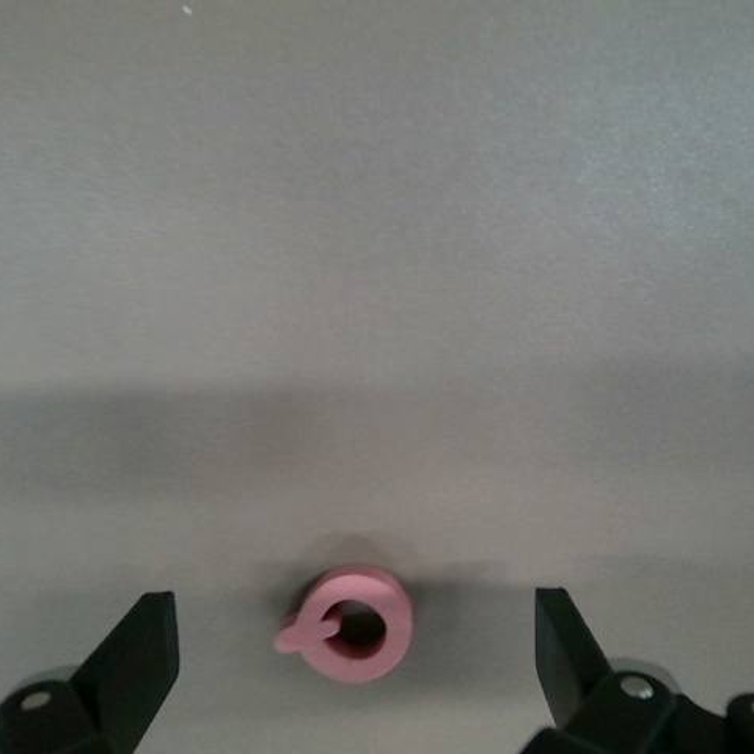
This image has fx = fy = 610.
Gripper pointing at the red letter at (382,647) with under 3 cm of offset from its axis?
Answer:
Yep
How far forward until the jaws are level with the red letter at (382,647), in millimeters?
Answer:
Roughly 7 mm
